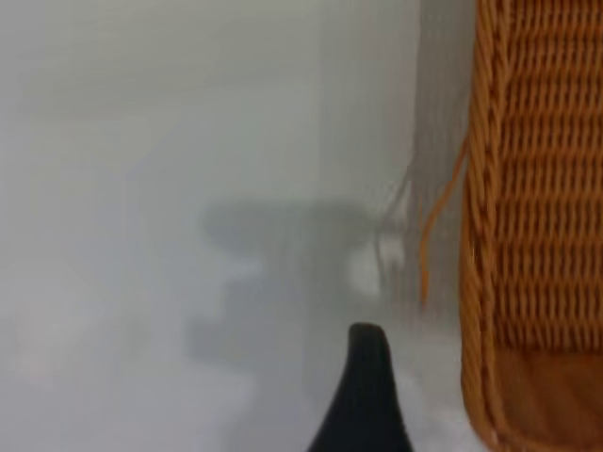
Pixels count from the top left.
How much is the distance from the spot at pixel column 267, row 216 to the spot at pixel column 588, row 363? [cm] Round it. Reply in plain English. In the real scene, the spot at pixel column 267, row 216 and the spot at pixel column 588, row 363 are separated by 20 cm, point to point.
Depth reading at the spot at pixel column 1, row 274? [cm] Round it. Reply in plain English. From the lens, the spot at pixel column 1, row 274 is about 36 cm away.
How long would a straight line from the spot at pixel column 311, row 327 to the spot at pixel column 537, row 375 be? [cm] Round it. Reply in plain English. distance from the spot at pixel column 311, row 327 to the spot at pixel column 537, row 375 is roughly 13 cm
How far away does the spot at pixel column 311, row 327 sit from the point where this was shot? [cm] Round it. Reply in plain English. The estimated depth of the spot at pixel column 311, row 327 from the camera is 35 cm.
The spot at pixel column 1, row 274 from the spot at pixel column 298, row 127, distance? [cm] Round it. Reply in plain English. The segment joining the spot at pixel column 1, row 274 and the spot at pixel column 298, row 127 has a length of 20 cm.
